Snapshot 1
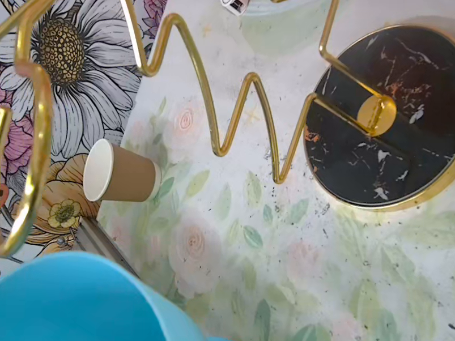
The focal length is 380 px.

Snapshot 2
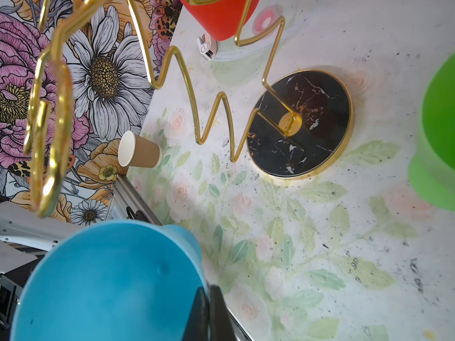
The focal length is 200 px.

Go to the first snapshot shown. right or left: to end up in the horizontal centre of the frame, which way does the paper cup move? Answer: Right
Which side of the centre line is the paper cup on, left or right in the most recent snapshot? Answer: Left
